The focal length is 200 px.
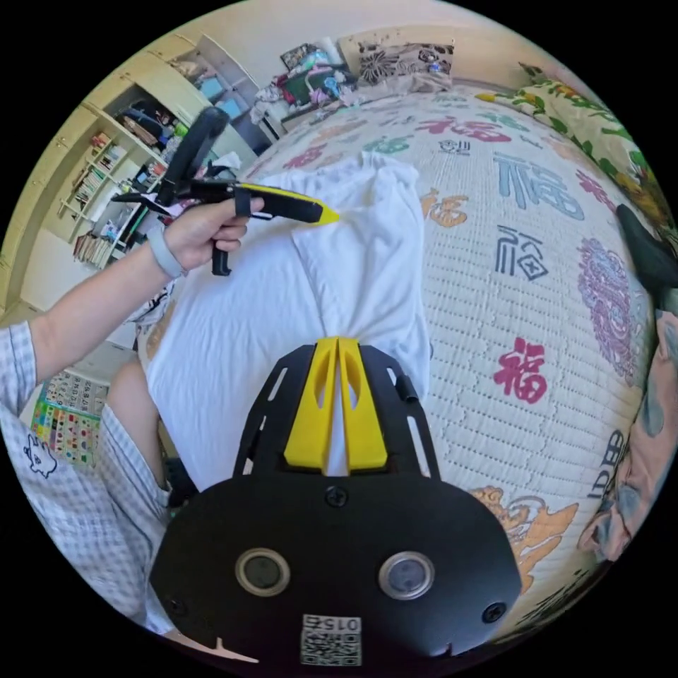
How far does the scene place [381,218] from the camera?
18.1 centimetres

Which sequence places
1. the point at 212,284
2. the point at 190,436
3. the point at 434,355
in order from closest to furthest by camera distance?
the point at 434,355 < the point at 190,436 < the point at 212,284

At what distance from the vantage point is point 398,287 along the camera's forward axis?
0.16 metres

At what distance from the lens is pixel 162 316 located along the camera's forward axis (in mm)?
407

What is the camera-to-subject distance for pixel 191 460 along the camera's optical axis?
8.61 inches

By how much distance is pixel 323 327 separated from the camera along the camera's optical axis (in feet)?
0.59

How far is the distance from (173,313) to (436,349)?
0.51 meters

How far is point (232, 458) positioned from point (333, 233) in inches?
11.03

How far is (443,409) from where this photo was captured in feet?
0.40

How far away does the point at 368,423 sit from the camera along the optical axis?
0.225 ft

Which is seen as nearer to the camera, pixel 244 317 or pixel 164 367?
pixel 244 317

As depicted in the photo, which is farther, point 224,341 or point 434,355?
point 224,341

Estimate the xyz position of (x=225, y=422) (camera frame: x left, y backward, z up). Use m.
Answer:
(0.131, -0.200, -0.095)

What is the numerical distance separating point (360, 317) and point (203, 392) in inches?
9.19

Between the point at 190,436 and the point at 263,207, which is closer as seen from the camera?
the point at 263,207

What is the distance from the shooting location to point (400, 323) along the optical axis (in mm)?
150

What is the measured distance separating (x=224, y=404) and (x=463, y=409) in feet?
0.80

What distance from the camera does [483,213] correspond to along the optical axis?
0.15m

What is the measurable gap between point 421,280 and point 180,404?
373 mm

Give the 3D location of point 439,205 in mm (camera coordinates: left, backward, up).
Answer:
(-111, -169, 147)

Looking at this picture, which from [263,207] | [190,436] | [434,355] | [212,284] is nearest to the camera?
[434,355]

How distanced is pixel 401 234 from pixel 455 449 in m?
0.19

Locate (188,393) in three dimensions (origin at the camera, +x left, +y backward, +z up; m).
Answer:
(0.229, -0.249, -0.080)
